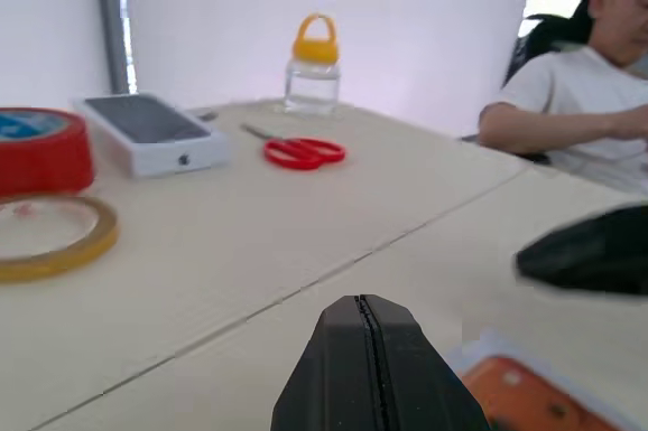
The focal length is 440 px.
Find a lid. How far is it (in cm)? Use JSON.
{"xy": [322, 50], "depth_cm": 58.4}
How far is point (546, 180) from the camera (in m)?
0.496
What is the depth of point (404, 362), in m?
0.069
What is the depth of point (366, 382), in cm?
6.6
